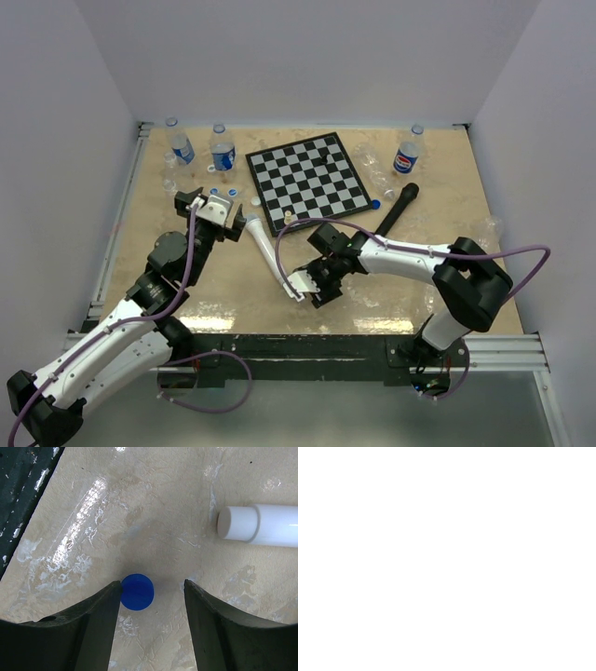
Tell me how far into the scene point (10, 590) sits, measured from the camera. Give it in cm. No need to be exact. Leave out the unit.

15

distance camera the blue bottle cap at (137, 592)
Give it in cm. No need to be exact. Leave out the unit.

15

How far is point (210, 659) from where the picture was taken, in cm? No need to be exact. Leave out the unit.

8

In this picture, how far from the camera is point (182, 624), in cm? No need to be exact. Leave out the unit.

18

